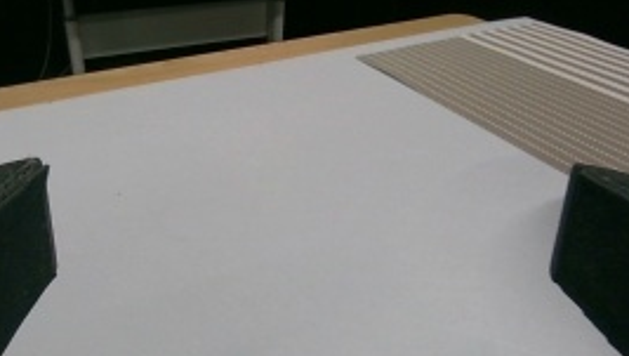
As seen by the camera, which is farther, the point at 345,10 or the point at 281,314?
the point at 345,10

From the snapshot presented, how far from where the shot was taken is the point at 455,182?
352 mm

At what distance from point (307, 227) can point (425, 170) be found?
0.347 ft

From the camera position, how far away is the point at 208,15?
69.12 inches

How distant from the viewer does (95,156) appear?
0.34m

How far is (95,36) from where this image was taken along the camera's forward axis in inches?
62.51

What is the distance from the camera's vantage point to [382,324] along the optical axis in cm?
24.5

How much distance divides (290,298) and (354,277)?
0.121 feet

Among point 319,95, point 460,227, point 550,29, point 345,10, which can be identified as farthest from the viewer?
point 345,10

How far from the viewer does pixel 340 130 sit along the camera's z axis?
0.40 m

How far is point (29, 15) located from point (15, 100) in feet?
4.24

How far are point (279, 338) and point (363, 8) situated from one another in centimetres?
158.0

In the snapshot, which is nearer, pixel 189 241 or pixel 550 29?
pixel 189 241

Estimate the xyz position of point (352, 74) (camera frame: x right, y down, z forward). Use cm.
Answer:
(3.5, -10.0, 49.6)

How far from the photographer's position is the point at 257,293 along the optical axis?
0.830 feet

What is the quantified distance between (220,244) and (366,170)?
0.401 ft

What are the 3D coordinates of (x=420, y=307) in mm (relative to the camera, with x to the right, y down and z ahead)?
(50, 62, 257)

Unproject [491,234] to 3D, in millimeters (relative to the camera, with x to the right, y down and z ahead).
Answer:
(100, 32, 309)

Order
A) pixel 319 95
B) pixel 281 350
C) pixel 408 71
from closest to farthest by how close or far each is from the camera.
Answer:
pixel 281 350 < pixel 319 95 < pixel 408 71

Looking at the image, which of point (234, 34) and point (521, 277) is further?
point (234, 34)

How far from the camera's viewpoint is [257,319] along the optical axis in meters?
0.24

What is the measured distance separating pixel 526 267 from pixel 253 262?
14.5cm

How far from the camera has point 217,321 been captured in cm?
23.5
